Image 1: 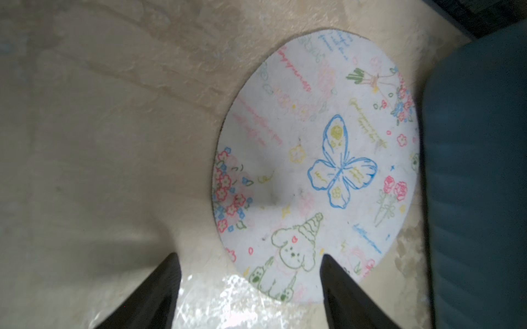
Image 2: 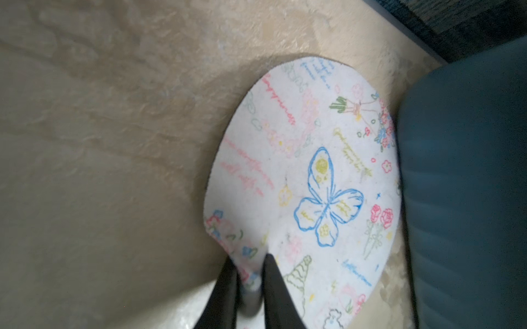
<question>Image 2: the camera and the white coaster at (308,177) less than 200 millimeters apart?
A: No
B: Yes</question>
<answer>B</answer>
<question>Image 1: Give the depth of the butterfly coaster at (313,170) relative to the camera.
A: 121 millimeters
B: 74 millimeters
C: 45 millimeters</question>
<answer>A</answer>
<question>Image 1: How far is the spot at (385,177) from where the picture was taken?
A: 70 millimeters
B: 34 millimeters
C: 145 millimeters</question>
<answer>C</answer>
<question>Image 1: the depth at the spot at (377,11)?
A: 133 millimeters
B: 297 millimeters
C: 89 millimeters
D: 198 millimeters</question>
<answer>A</answer>
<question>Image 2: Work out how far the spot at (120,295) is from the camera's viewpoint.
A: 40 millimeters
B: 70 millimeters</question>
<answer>B</answer>
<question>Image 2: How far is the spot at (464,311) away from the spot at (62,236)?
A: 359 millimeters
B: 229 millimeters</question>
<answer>B</answer>
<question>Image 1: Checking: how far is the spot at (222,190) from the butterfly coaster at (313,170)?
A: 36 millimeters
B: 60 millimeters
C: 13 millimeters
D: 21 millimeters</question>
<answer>B</answer>
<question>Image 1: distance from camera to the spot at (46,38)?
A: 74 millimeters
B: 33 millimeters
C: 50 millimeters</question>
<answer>A</answer>
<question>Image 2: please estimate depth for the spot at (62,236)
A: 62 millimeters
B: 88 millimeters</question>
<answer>A</answer>
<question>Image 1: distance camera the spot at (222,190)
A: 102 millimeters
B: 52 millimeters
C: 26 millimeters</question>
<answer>A</answer>
